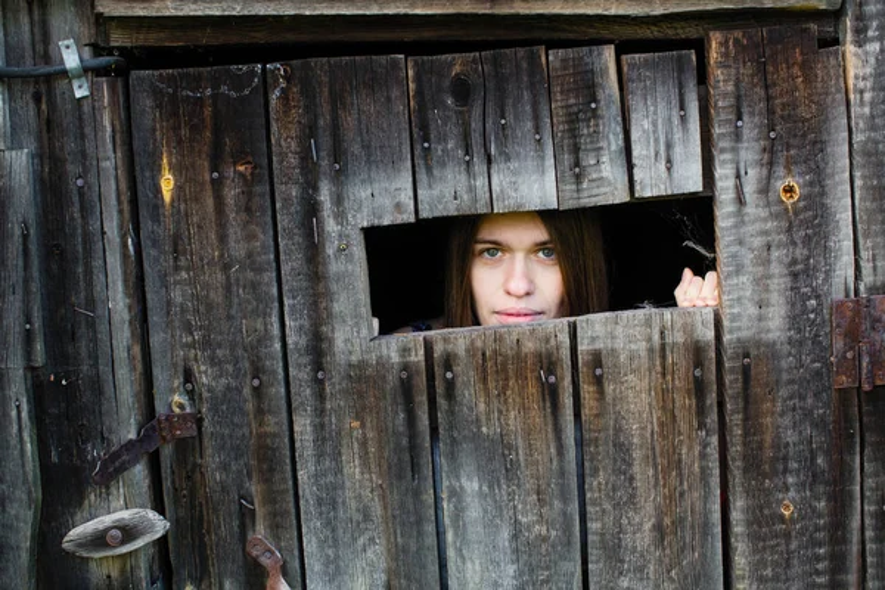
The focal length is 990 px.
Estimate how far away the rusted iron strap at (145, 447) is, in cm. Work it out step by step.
Endpoints: (92, 475), (199, 416)
Physical span ≈ 27.9 cm
Span in the image = √((199 − 92)² + (475 − 416)²) = 122 px
Depth = focal length × physical span / span in the image = 990 × 27.9 / 122 = 226.4 cm
